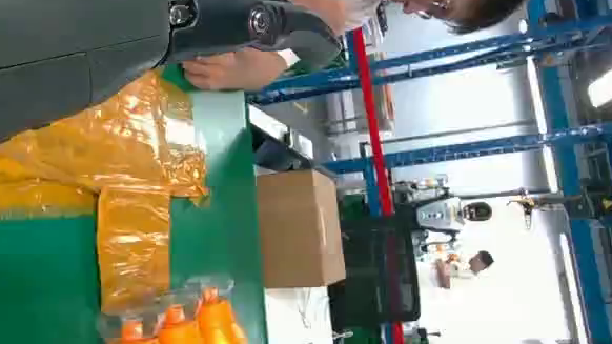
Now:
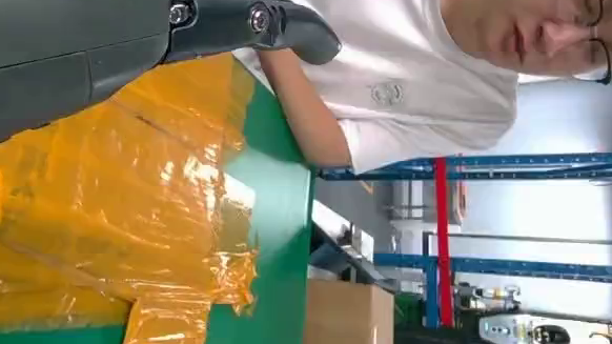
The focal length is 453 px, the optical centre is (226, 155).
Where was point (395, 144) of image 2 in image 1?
hidden
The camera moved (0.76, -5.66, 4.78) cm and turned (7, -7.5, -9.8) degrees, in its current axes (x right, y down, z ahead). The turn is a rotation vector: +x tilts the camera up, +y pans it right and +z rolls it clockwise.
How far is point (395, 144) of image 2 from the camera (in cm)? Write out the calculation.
Match in image 1: hidden, so can't triangulate
Estimated depth ≈ 71.6 cm
